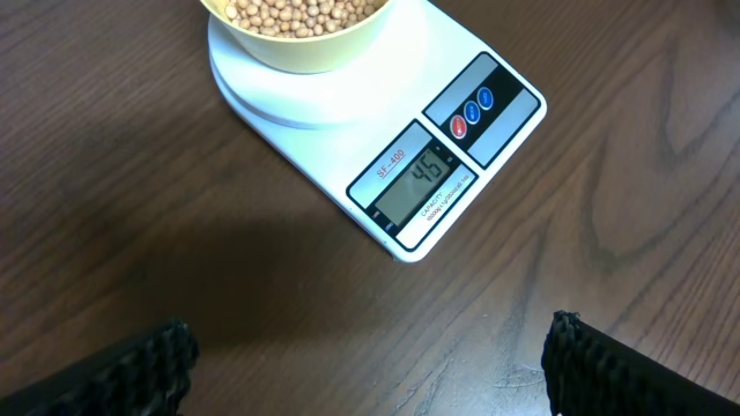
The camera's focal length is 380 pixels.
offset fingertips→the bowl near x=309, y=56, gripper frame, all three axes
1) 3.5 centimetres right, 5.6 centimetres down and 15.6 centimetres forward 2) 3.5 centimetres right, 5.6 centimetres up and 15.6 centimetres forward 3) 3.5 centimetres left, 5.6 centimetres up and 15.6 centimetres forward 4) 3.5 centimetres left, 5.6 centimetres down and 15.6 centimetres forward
3) 3.5 centimetres left, 5.6 centimetres up and 15.6 centimetres forward
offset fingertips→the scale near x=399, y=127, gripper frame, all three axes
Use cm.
1.7 centimetres right, 1.3 centimetres up and 16.6 centimetres forward.
